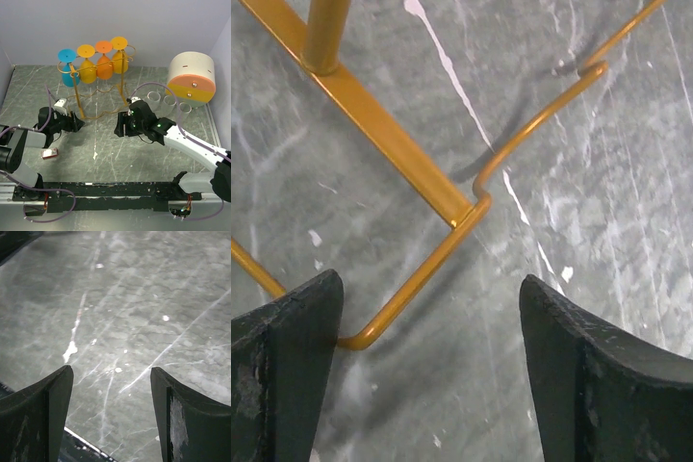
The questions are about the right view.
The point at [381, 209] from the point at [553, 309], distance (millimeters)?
98 mm
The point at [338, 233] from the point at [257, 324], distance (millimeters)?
80 mm
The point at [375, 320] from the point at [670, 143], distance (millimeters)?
234 mm
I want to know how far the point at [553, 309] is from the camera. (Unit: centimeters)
10.8 cm
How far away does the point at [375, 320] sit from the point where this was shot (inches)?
6.6 in
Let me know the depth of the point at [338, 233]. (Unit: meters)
0.170 m
